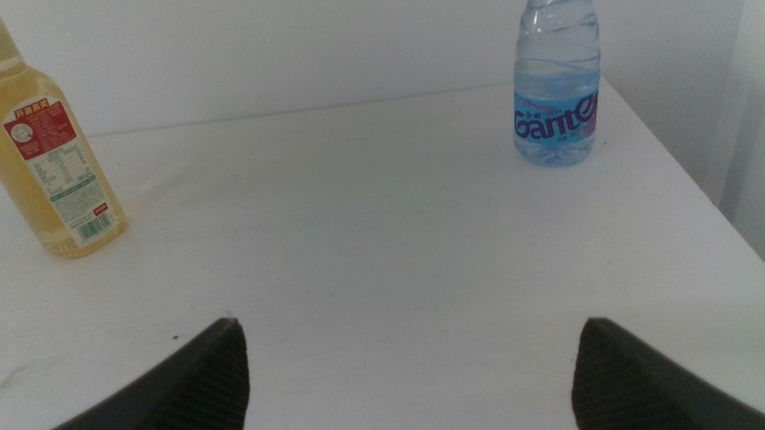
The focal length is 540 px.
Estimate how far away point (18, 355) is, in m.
0.349
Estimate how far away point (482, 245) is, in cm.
37.8
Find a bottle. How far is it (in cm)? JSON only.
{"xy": [556, 81], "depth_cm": 41.3}
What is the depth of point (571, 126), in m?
0.424
